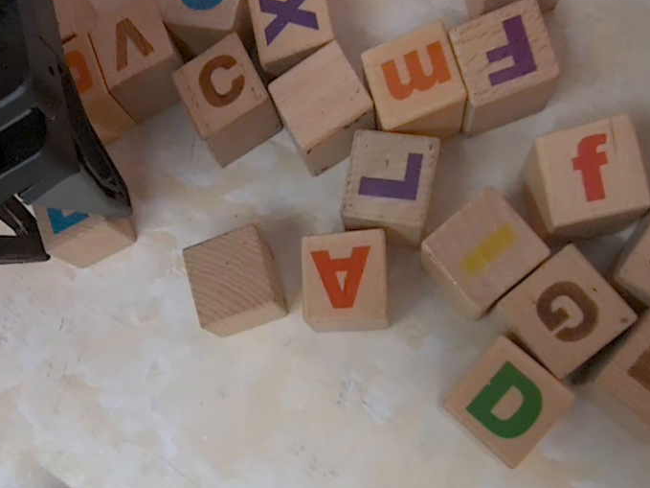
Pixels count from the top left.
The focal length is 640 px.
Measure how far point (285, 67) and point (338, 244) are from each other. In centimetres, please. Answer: 7.1 centimetres.
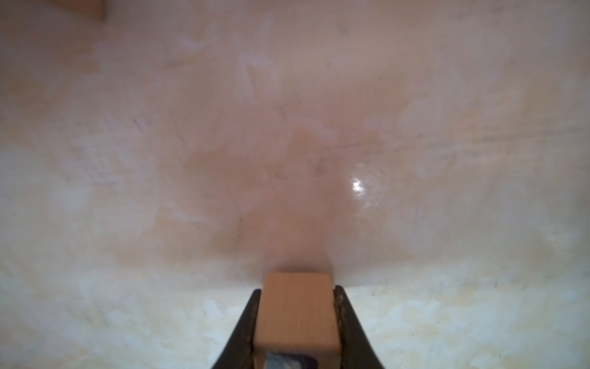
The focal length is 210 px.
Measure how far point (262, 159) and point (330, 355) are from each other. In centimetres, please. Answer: 6.8 centimetres.
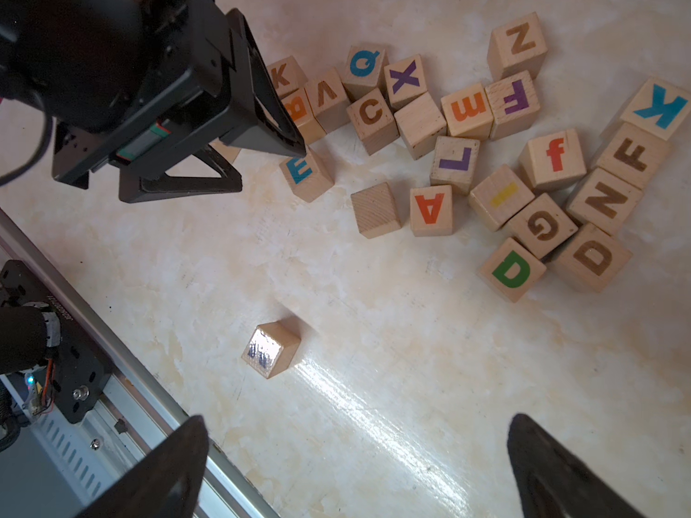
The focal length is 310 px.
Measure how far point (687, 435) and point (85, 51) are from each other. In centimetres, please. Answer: 35.5 centimetres.
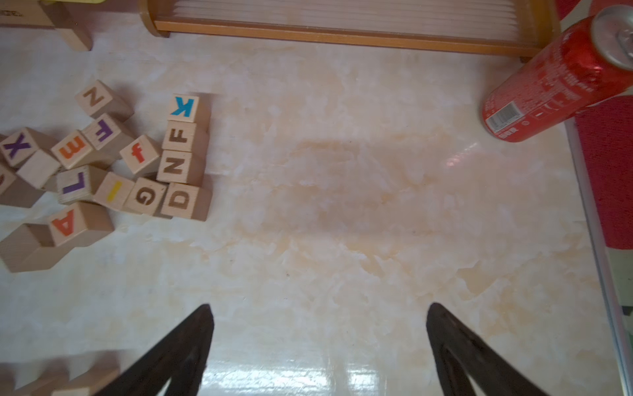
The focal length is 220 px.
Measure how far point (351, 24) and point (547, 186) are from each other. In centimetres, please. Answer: 31.1 centimetres.
